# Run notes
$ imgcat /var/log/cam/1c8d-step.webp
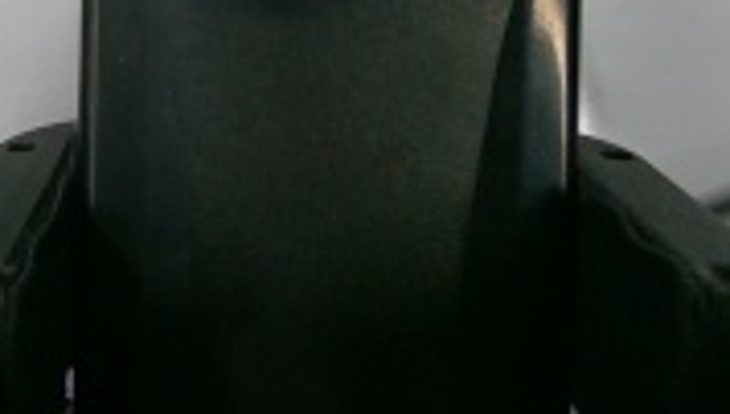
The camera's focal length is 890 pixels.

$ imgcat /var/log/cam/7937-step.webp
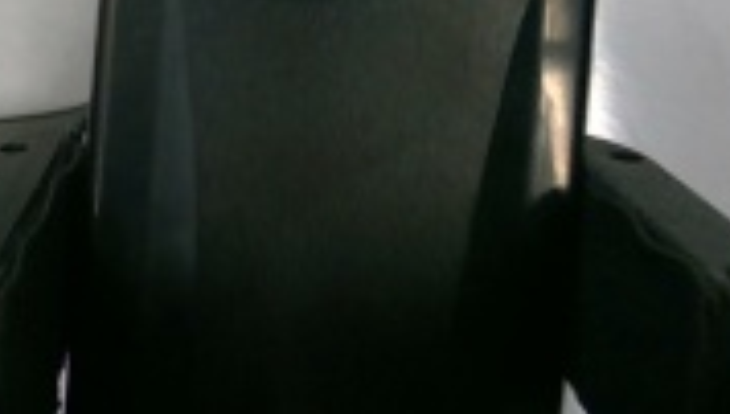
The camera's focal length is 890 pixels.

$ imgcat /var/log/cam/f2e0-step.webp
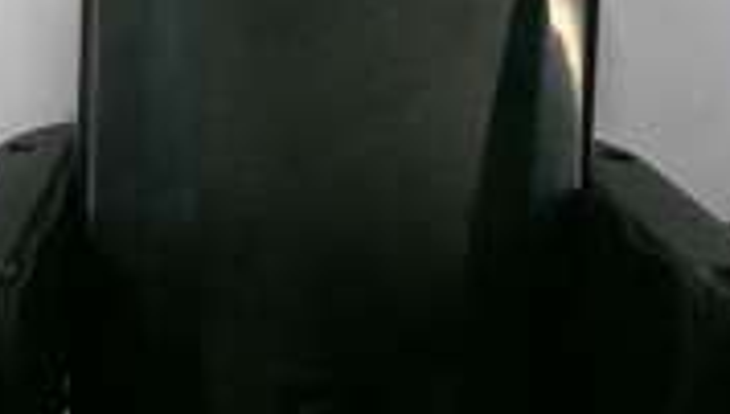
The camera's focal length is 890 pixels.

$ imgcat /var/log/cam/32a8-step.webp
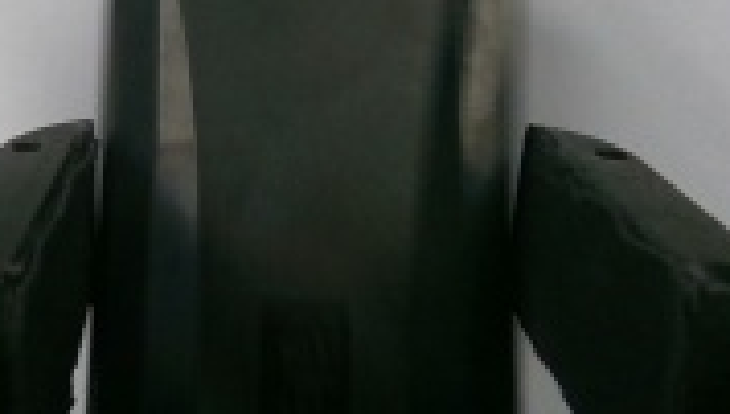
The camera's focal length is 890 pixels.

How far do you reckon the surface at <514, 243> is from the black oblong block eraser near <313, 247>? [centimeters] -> 2.0 cm
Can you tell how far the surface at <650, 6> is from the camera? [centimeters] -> 15.0 cm
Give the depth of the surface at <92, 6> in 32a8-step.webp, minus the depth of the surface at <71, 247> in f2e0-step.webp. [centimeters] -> 6.1 cm
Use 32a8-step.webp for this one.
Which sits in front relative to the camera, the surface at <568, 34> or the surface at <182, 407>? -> The surface at <182, 407>
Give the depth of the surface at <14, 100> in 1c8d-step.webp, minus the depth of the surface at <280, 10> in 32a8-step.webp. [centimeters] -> 2.3 cm
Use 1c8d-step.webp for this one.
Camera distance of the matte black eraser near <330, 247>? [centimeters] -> 8.0 cm
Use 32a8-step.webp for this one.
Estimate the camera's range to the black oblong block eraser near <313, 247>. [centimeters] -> 8.1 cm
